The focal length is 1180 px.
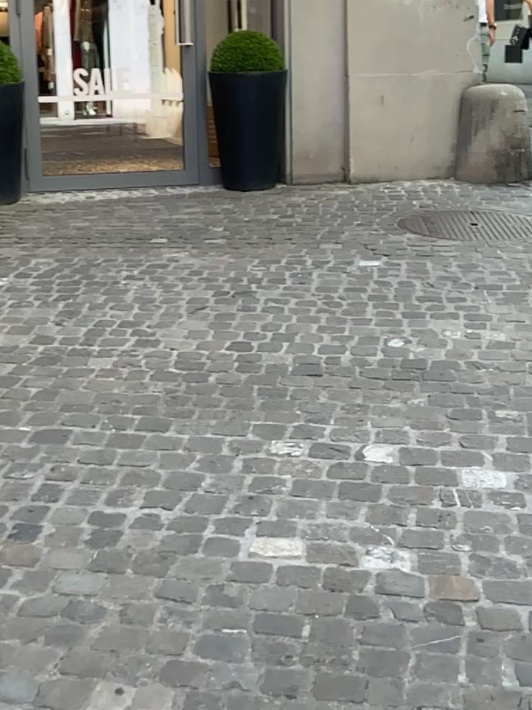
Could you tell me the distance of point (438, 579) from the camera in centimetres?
262

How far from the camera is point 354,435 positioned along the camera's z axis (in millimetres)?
3355

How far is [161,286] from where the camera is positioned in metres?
4.72

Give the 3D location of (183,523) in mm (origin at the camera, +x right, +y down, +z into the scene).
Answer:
(-199, 404, 2866)

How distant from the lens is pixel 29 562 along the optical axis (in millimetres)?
2690

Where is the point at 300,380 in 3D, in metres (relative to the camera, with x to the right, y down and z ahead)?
(0.11, 0.08, 3.77)

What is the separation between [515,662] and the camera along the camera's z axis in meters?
2.33

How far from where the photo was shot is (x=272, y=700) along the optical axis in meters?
2.22

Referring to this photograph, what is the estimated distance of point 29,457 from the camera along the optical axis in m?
3.24

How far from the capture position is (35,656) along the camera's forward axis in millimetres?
2344

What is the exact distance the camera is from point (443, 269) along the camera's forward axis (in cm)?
494
